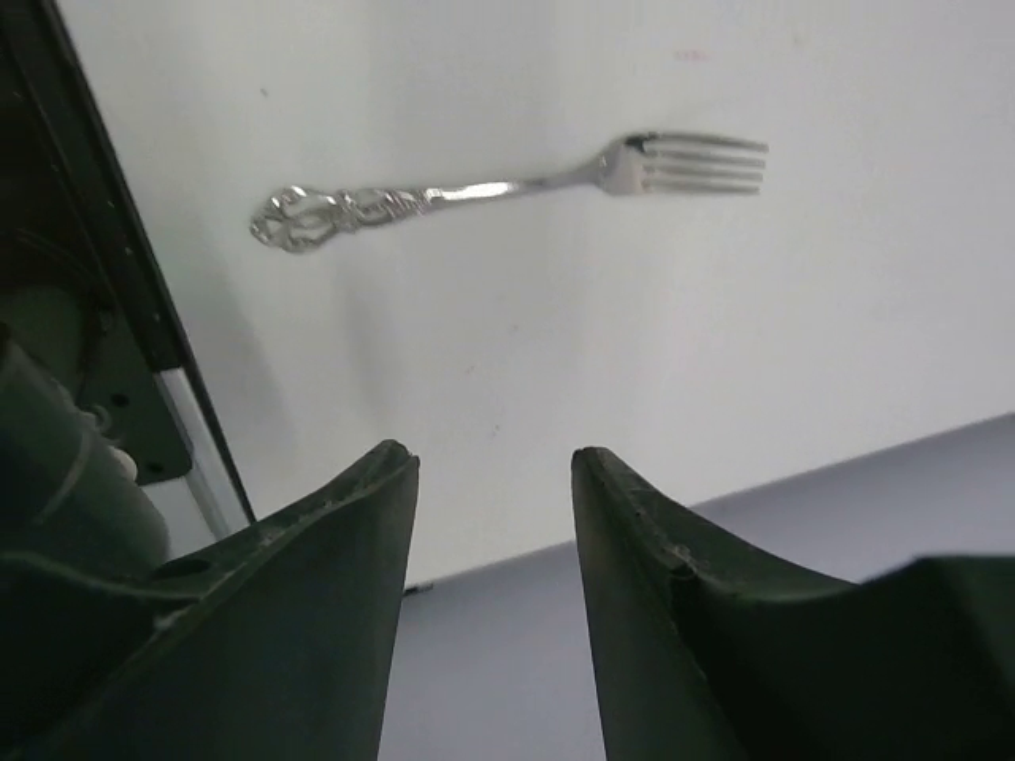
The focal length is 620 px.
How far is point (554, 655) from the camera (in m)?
0.41
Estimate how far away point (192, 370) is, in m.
0.26
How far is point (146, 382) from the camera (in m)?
0.25
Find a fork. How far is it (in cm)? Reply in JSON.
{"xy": [302, 217], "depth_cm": 23.0}
